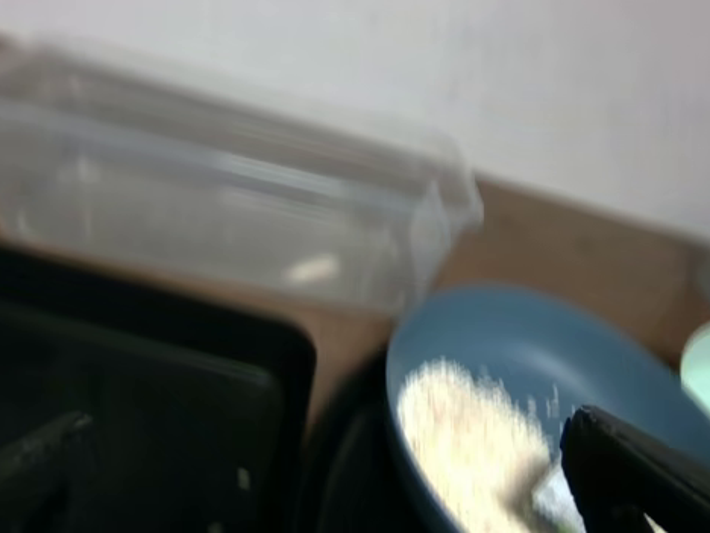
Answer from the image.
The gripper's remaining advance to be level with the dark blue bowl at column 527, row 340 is 208 millimetres.
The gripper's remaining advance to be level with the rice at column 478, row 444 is 132 millimetres.
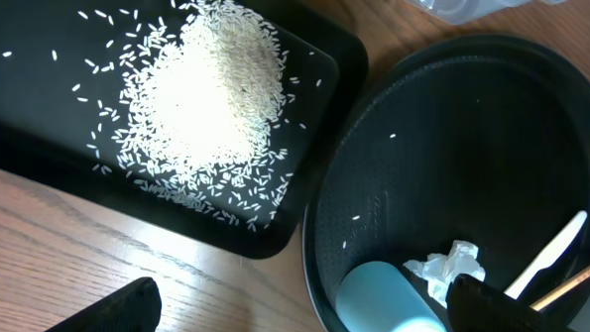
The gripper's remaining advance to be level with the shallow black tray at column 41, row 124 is 156 millimetres.
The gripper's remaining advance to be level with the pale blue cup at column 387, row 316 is 108 millimetres.
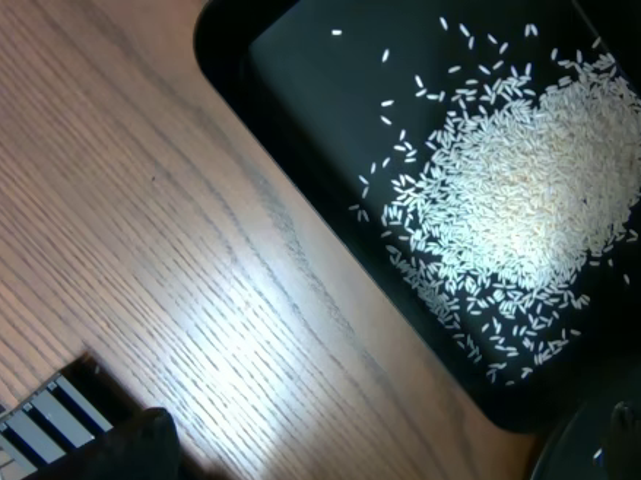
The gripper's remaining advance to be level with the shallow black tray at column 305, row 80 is 203 millimetres.
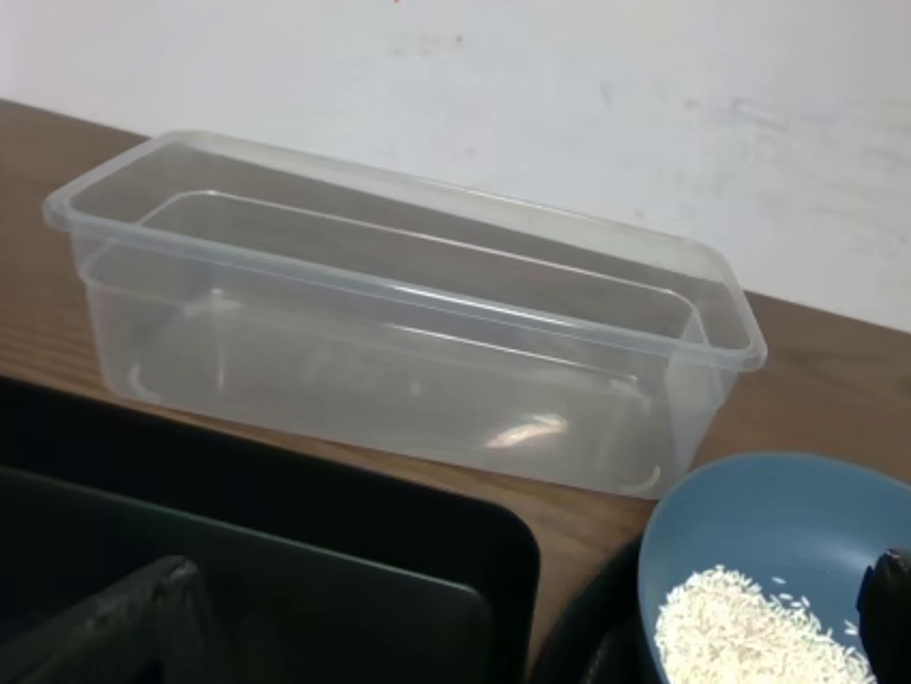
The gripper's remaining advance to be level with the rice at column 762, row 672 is 117 millimetres.
